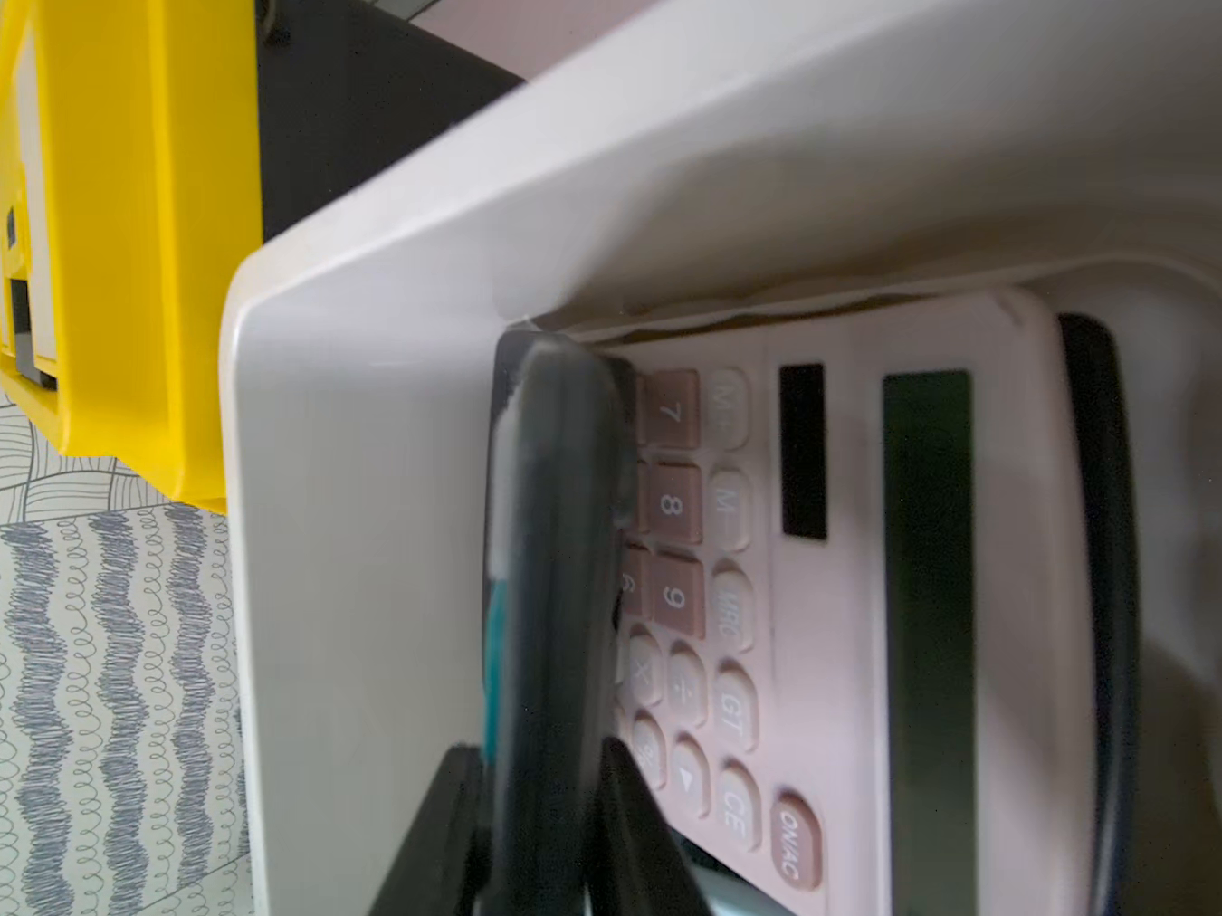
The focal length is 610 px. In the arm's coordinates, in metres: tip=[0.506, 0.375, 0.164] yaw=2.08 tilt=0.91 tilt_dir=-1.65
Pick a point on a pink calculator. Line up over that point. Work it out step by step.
Pink calculator: at (795, 603)
Spot straight below the gripper: (714, 677)
Gap right in the picture ≈ 0.018 m
Gap up in the picture ≈ 0.020 m
Picture right, in the arm's axes = (cos(yaw), sin(yaw)) = (cos(2.08), sin(2.08)) = (-0.487, 0.873)
Picture up, in the arm's axes = (-sin(yaw), cos(yaw)) = (-0.873, -0.487)
Move = gap right * picture right + gap up * picture up = 0.018 * (-0.487, 0.873) + 0.020 * (-0.873, -0.487) = (-0.026, 0.006) m
Target = tip + move = (0.506, 0.375) + (-0.026, 0.006) = (0.480, 0.381) m
Length of the move = sqrt((-0.026)^2 + 0.006^2) = 0.027 m
Lined up before moving (within 0.02 m)? 0.027 >= 0.02, so no
